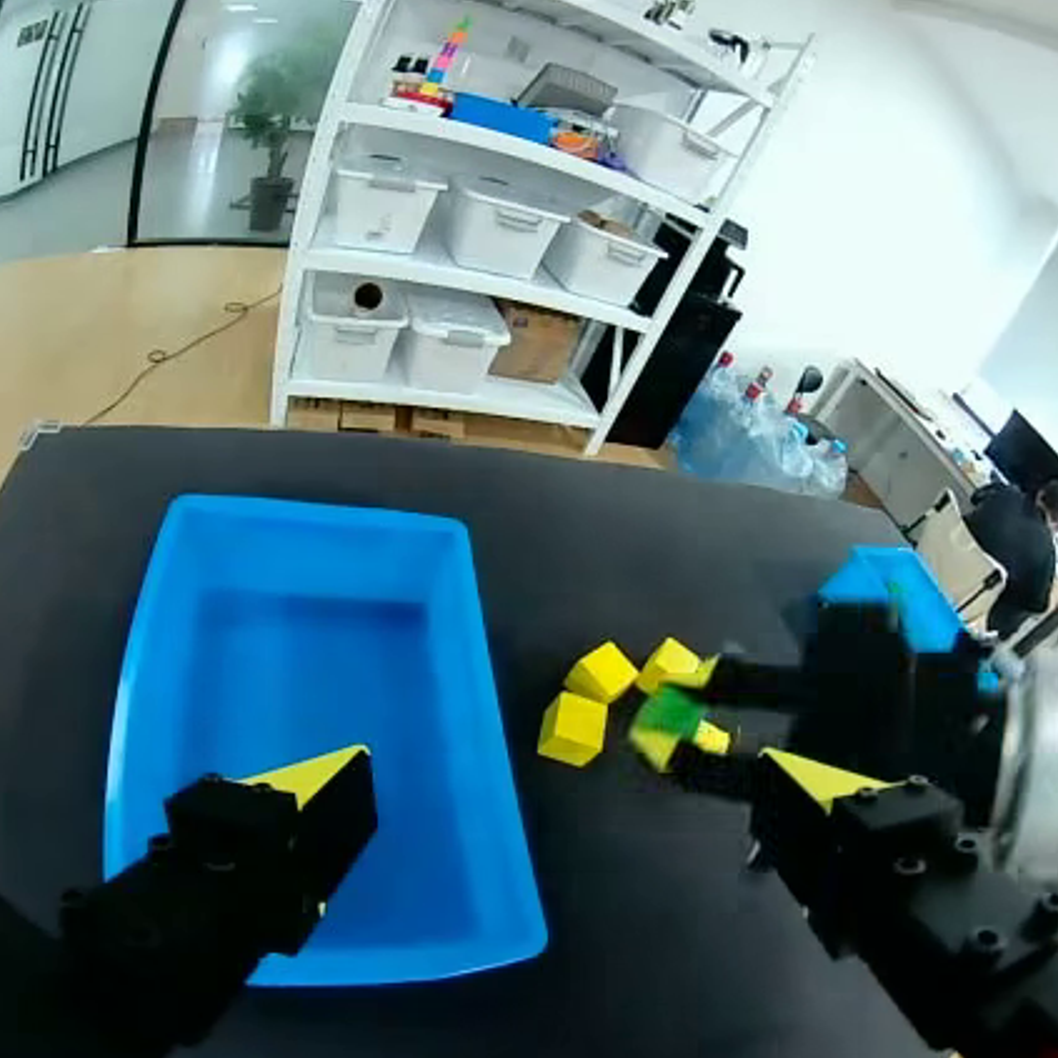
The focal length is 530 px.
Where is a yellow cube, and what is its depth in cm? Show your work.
Position in the image: (574, 721)
Edge pixels: (545, 722), (603, 737)
Span in pixels = sqrt((603 - 545)^2 + (737 - 722)^2) = 60 px
Physical span: about 3.5 cm
Depth = focal length * physical span / span in pixels = 530 * 3.5 / 60 = 30.9 cm
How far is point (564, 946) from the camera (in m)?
0.223
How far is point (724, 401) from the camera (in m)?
1.897
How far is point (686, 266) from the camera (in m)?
1.412
